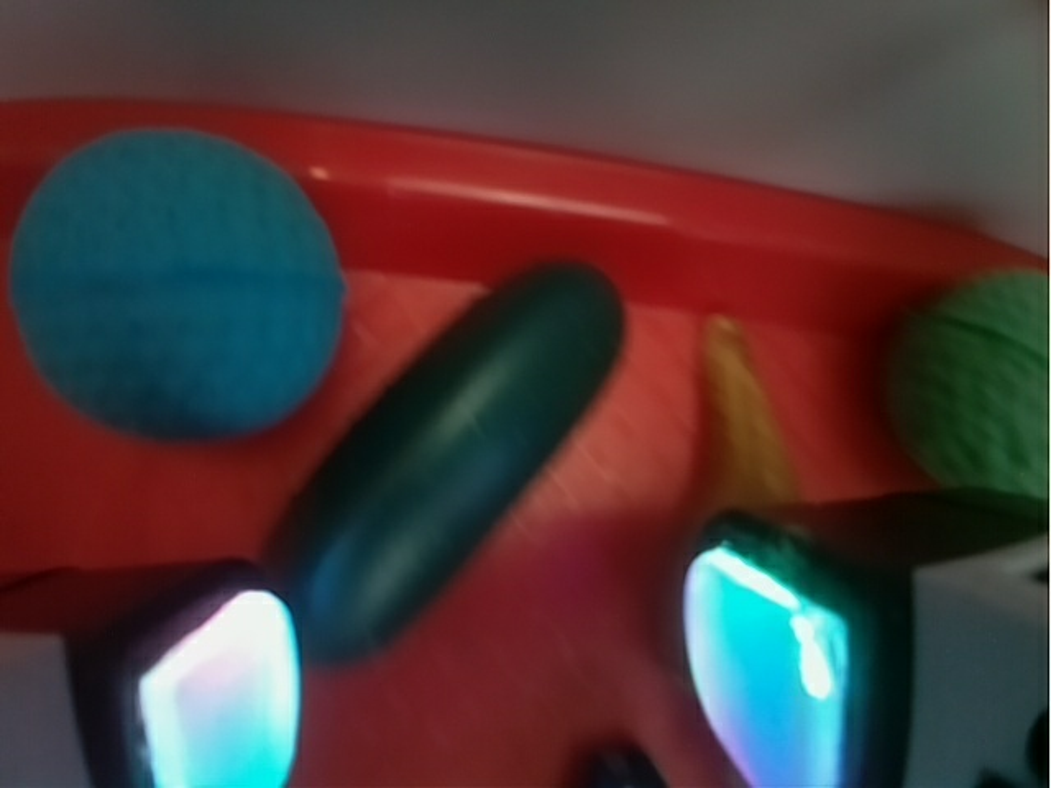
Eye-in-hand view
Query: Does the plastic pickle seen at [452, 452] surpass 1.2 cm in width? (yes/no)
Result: Yes.
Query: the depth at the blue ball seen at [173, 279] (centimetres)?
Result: The depth is 5.5 cm.
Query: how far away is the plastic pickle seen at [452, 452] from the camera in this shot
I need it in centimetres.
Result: Roughly 6.8 cm from the viewpoint.
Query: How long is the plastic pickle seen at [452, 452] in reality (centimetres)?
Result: I'd put the plastic pickle seen at [452, 452] at 6.3 cm.
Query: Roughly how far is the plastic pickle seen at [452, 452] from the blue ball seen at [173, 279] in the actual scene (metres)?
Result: It comes to 0.037 m.
